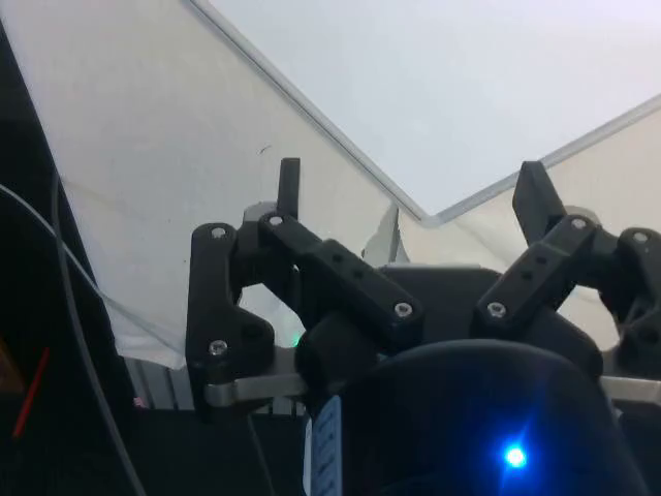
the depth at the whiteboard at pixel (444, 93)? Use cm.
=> 58.9 cm
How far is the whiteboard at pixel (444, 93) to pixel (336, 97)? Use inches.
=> 4.0 in
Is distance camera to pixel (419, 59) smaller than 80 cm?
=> yes
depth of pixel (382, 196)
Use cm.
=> 69.8 cm
